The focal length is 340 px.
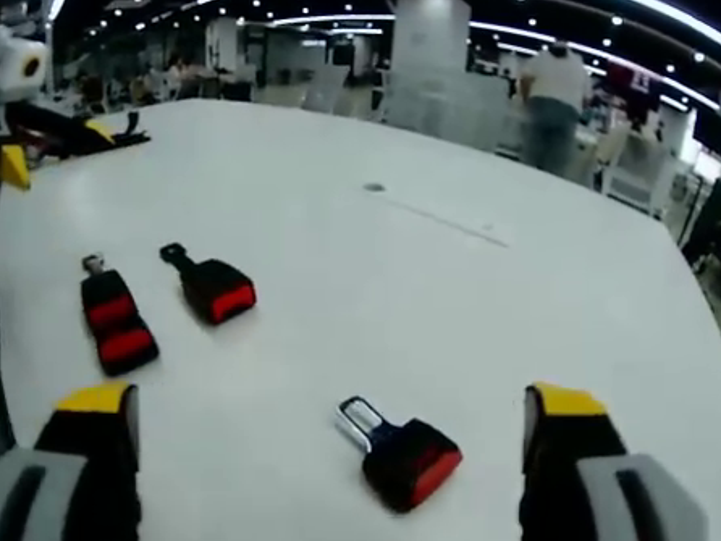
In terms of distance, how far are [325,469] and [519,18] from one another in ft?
23.354

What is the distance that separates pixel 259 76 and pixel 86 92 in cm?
327.2

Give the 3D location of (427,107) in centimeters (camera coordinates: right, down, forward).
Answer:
(29.0, -65.4, 125.8)

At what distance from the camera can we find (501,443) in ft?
0.706

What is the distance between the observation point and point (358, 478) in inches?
7.39

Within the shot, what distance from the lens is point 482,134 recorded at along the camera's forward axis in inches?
45.37

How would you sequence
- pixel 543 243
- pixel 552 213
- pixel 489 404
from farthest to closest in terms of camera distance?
pixel 552 213 → pixel 543 243 → pixel 489 404

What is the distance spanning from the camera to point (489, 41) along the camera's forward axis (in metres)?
5.165

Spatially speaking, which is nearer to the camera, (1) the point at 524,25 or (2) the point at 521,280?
(2) the point at 521,280

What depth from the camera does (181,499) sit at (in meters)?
0.150

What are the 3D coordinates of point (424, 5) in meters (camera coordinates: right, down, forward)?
(1.206, -4.214, 4.222)

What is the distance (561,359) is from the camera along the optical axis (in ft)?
0.952

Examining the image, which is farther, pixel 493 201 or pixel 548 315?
pixel 493 201

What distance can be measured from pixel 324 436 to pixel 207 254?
0.256 m

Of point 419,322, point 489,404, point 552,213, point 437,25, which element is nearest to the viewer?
point 489,404

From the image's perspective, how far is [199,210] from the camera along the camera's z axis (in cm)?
45.4

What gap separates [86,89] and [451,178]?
19.191 ft

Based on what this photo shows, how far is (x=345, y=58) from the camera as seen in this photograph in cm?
533.7

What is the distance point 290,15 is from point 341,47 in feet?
4.457

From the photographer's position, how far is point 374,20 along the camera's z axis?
16.794 ft

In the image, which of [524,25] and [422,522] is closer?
[422,522]

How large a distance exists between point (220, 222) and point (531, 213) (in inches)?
21.73

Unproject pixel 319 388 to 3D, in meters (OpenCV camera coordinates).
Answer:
(-0.029, 0.089, 0.244)
